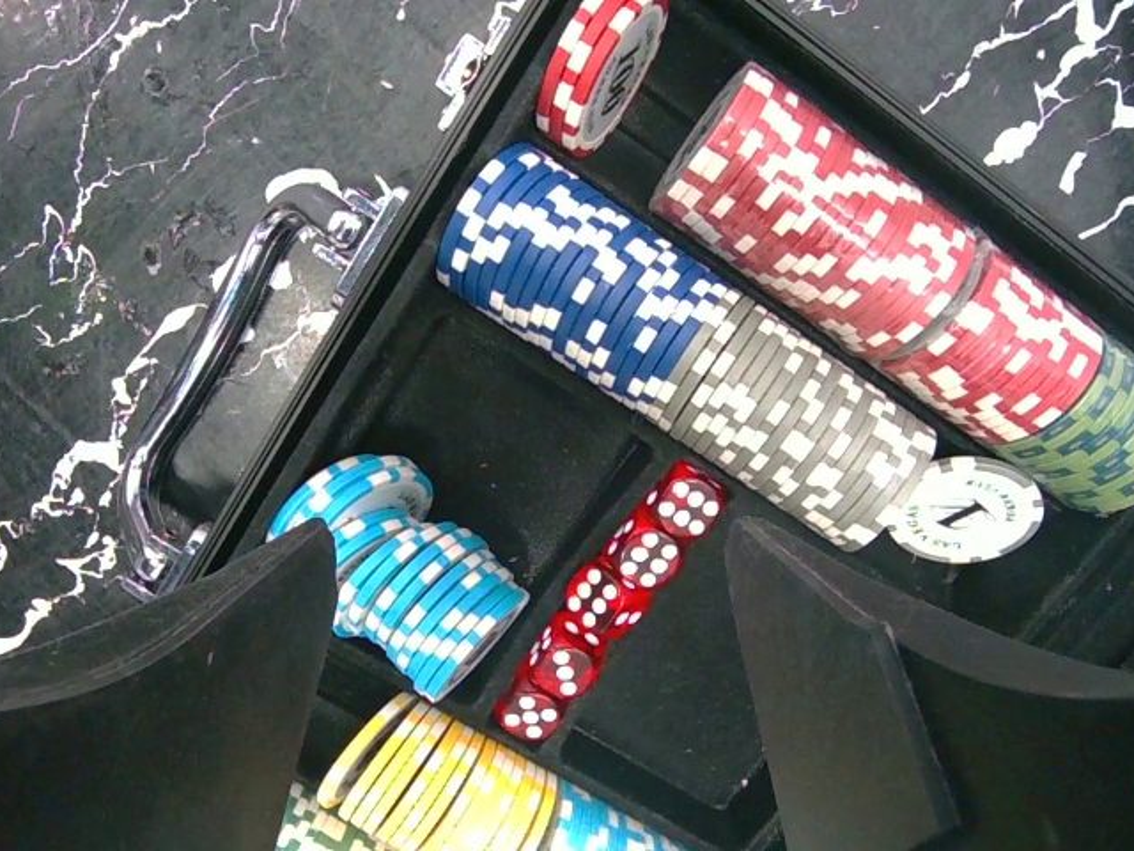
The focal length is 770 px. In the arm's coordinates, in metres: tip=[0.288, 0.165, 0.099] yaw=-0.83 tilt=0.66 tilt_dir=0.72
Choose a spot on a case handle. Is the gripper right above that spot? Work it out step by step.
Case handle: at (346, 247)
Spot straight below the gripper: (528, 443)
Error right in the picture ≈ -0.044 m
Error up in the picture ≈ 0.054 m
Picture right, in the arm's axes = (cos(yaw), sin(yaw)) = (cos(-0.83), sin(-0.83)) = (0.675, -0.738)
Picture up, in the arm's axes = (-sin(yaw), cos(yaw)) = (0.738, 0.675)
Move = error right · picture right + error up · picture up = -0.044 · (0.675, -0.738) + 0.054 · (0.738, 0.675) = (0.010, 0.069) m
Target = tip + move = (0.288, 0.165) + (0.010, 0.069) = (0.298, 0.234) m
Length of the move = √(0.010² + 0.069²) = 0.070 m
Lined up (within 0.02 m)? 0.070 ≥ 0.02, so no
